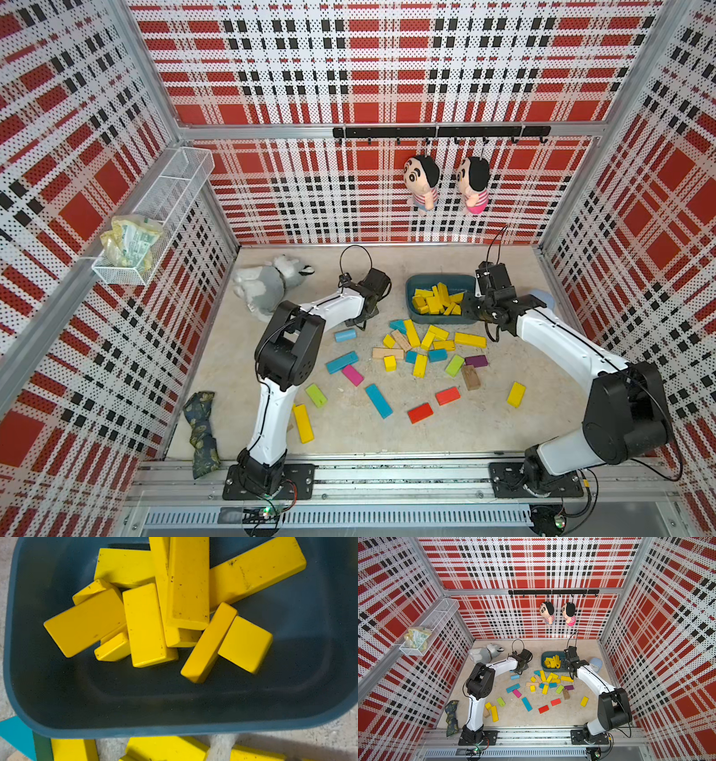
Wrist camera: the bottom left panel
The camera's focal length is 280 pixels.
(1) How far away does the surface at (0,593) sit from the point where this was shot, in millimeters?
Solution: 317 mm.
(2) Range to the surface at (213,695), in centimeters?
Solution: 22.9 cm.
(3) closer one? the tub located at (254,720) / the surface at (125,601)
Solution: The tub located at (254,720).
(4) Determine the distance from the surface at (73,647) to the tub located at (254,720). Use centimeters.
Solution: 14.6 cm.
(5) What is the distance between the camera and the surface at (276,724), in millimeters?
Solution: 154 mm.
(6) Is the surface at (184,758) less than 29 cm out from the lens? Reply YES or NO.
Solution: YES.
